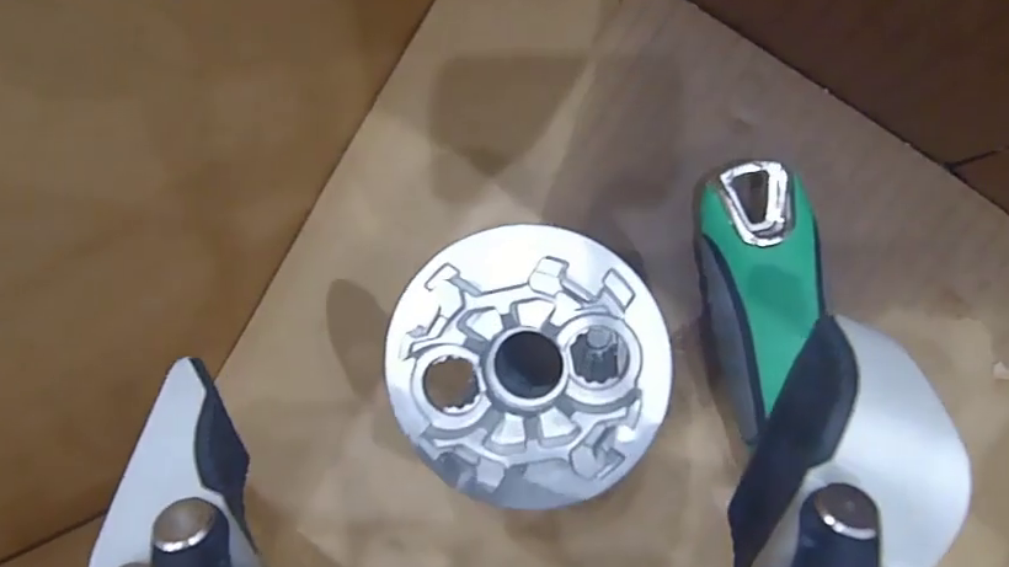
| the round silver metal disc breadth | 0.06 metres. |
